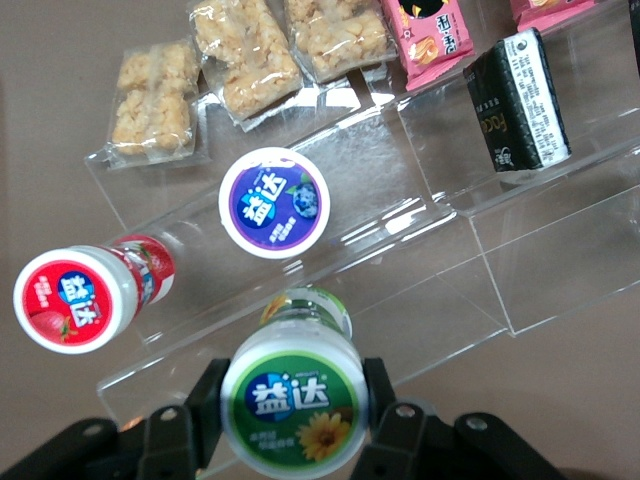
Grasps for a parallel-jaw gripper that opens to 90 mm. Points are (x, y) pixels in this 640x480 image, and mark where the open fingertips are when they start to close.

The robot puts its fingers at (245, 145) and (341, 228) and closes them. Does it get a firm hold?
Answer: Yes

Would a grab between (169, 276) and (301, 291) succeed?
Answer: No

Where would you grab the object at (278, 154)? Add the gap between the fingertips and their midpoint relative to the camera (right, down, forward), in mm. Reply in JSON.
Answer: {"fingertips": [[263, 135], [295, 267]], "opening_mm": 76, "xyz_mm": [-25, -22, 219]}

